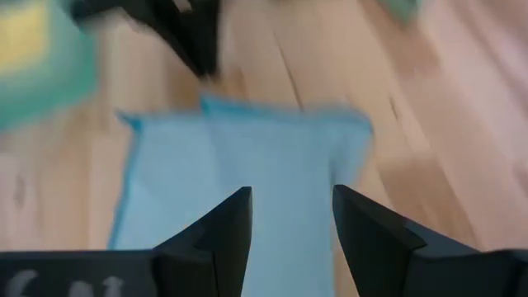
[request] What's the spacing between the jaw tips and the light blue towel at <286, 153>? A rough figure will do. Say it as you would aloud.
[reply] twelve centimetres
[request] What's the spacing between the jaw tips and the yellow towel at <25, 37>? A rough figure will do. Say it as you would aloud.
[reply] forty-five centimetres
